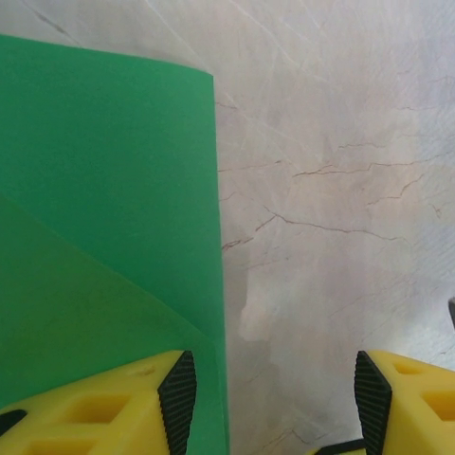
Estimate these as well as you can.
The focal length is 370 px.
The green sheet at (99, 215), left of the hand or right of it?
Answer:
Left.
